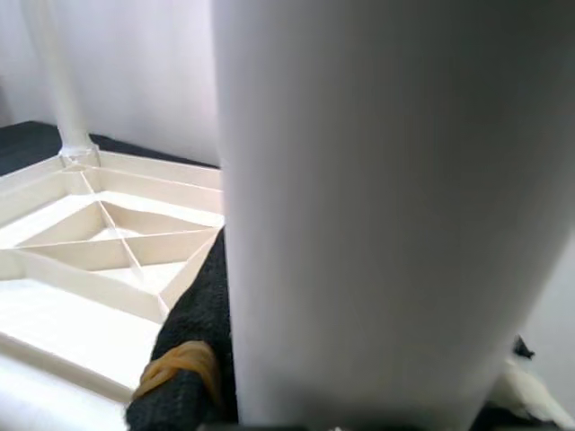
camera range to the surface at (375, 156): 0.049 m
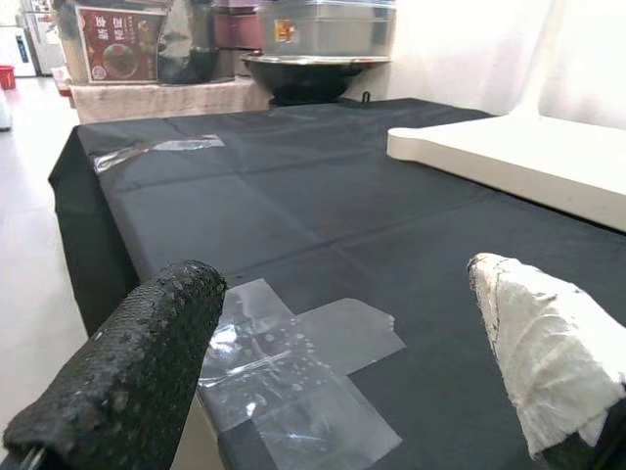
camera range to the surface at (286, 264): 0.302 m
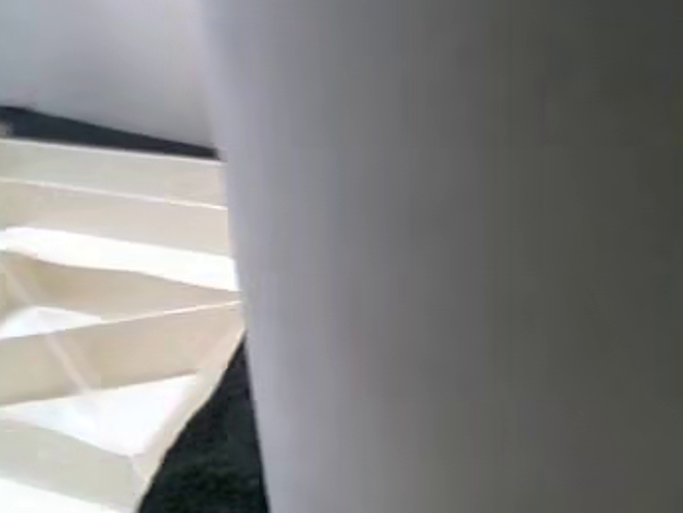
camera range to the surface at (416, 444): 0.061 m
